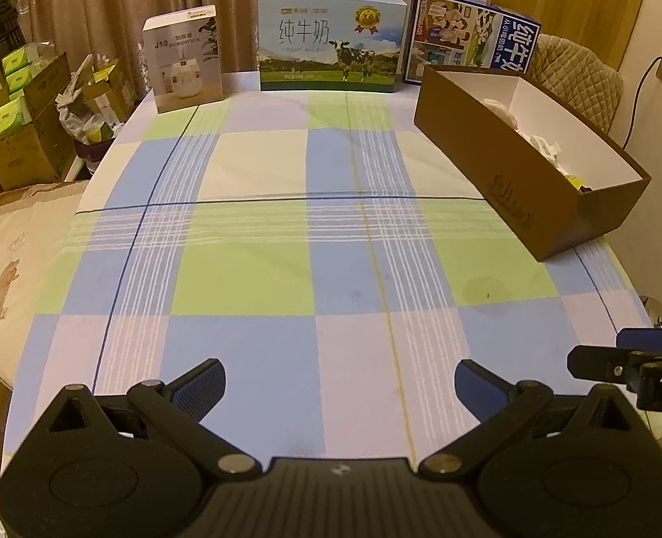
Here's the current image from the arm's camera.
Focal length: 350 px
quick q: the brown cardboard box seen at (x=516, y=199) farther from cam than the white appliance box seen at (x=185, y=57)? (yes/no)
no
Determine whether the milk carton case seen at (x=330, y=47) is located at a distance greater than 270 mm from the camera. (yes/no)
yes
What's nearer the camera in this picture, the spot at (x=491, y=43) or the spot at (x=232, y=347)?
The spot at (x=232, y=347).
Guess how far the spot at (x=194, y=349) is from the lens.
Its depth is about 303 mm.
